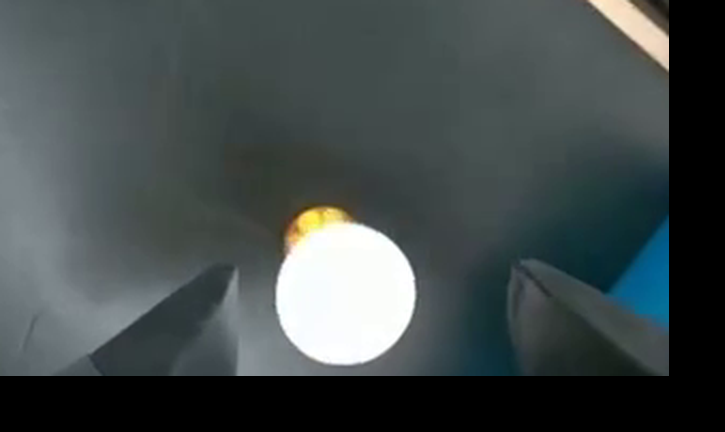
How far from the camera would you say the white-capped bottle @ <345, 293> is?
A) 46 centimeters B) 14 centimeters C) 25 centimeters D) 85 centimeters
B
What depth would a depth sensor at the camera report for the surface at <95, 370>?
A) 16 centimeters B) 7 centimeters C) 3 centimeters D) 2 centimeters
B
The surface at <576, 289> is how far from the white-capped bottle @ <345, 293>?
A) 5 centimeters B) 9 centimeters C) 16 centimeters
A
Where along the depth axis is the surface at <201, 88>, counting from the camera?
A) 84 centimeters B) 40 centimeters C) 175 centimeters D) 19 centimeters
D
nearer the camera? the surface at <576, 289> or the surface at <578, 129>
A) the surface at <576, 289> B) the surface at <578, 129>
A
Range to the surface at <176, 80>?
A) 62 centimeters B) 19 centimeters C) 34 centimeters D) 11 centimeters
B
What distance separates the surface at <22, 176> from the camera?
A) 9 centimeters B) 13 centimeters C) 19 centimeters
C
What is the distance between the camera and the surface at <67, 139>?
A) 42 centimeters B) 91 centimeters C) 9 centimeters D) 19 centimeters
D
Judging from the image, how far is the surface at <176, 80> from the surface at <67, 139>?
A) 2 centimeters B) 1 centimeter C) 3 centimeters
C
